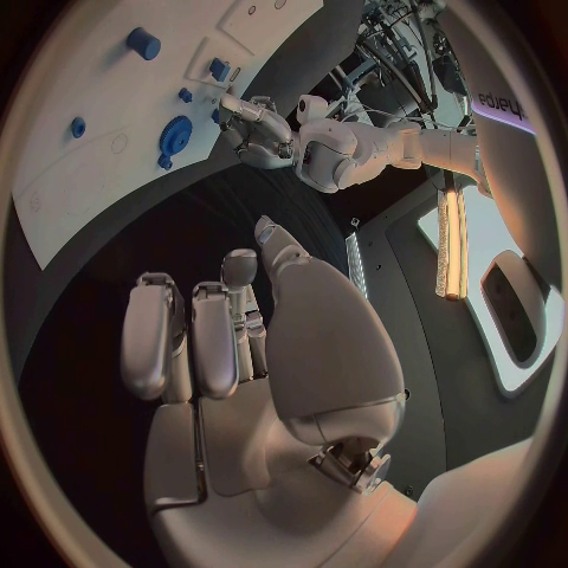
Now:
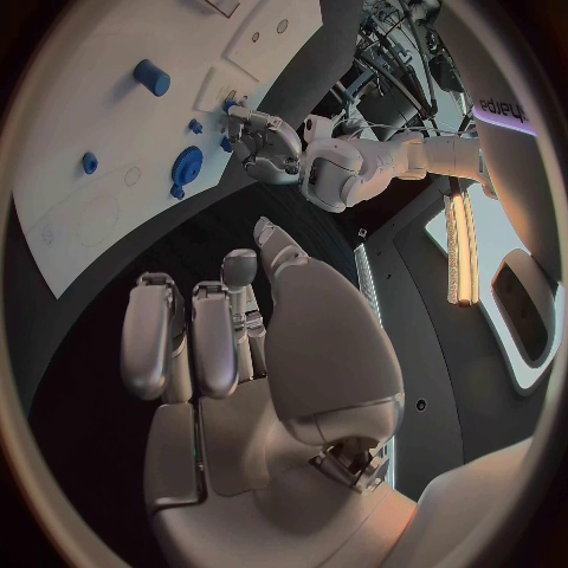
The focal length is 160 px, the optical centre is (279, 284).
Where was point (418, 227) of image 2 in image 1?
[410, 222]
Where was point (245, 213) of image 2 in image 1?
[236, 192]
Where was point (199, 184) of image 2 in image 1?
[187, 155]
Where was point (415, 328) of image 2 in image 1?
[402, 320]
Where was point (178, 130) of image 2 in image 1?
[167, 98]
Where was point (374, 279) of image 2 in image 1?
[364, 270]
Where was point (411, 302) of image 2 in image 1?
[399, 294]
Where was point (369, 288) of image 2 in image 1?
[359, 276]
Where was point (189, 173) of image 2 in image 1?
[178, 143]
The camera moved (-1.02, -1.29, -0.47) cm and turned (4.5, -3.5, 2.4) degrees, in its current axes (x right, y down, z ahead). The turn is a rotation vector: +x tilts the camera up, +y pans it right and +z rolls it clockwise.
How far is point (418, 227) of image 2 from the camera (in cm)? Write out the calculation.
In image 1: (410, 222)
Lens distortion: too large to triangulate
Depth ≈ 181.3 cm
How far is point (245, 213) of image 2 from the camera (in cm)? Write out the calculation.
In image 1: (236, 192)
Lens distortion: too large to triangulate
Depth ≈ 109.8 cm
